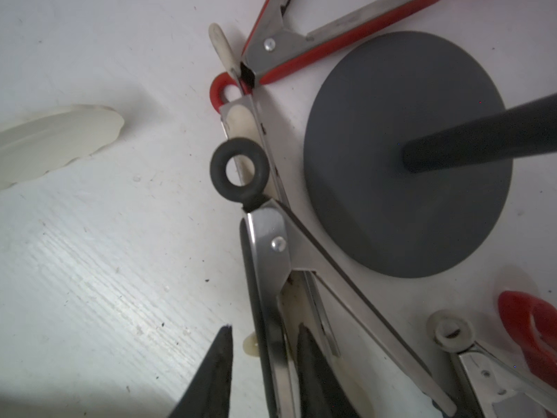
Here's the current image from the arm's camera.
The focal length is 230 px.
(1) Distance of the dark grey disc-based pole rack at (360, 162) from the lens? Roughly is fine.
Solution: Depth: 144 millimetres.
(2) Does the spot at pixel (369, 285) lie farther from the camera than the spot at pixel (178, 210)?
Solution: yes
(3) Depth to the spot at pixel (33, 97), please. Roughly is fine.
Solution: 110 millimetres or so.
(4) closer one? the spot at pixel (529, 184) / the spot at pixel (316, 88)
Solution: The nearer one is the spot at pixel (316, 88).
